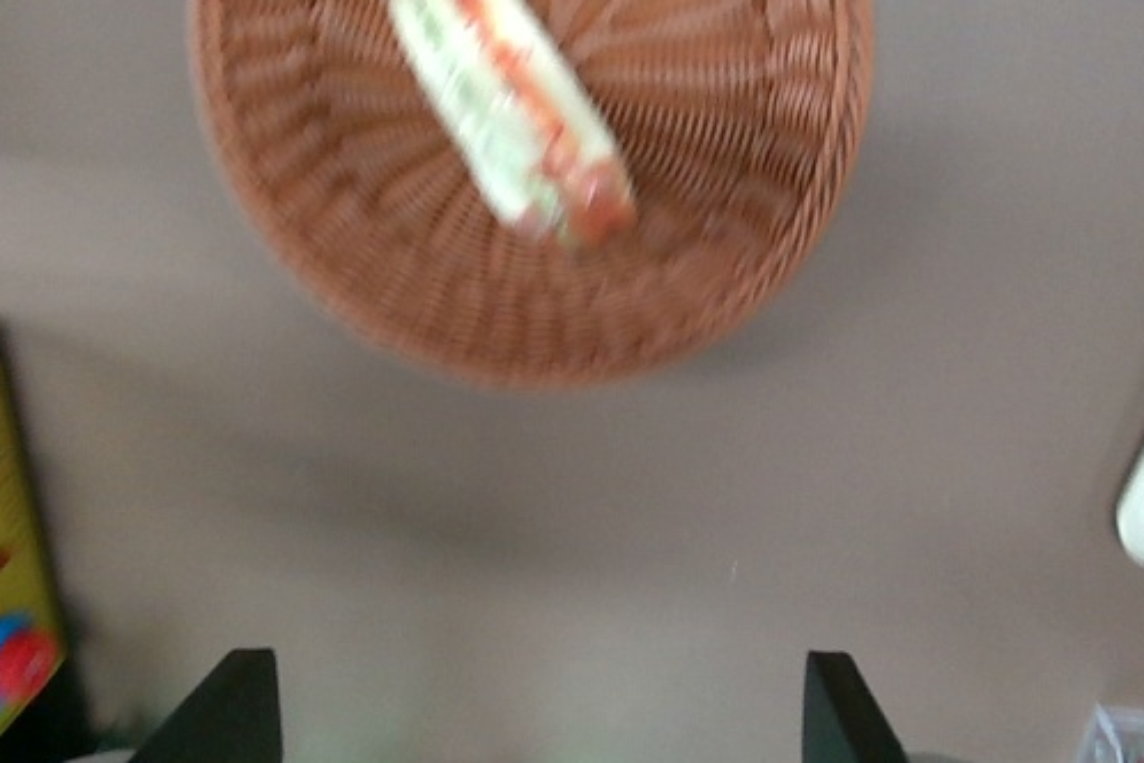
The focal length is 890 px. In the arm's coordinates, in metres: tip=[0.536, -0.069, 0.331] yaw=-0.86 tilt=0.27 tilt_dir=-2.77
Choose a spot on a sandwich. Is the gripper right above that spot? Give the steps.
Sandwich: pixel (506, 88)
Spot straight below the gripper: (643, 226)
Gap right in the picture ≈ -0.049 m
Gap up in the picture ≈ 0.076 m
Picture right, in the arm's axes = (cos(yaw), sin(yaw)) = (cos(-0.86), sin(-0.86)) = (0.652, -0.758)
Picture up, in the arm's axes = (-sin(yaw), cos(yaw)) = (0.758, 0.652)
Move = gap right × picture right + gap up × picture up = -0.049 × (0.652, -0.758) + 0.076 × (0.758, 0.652) = (0.026, 0.087) m
Target = tip + move = (0.536, -0.069) + (0.026, 0.087) = (0.562, 0.018) m
Length of the move = √(0.026² + 0.087²) = 0.091 m
Lined up (within 0.02 m)? 0.091 ≥ 0.02, so no
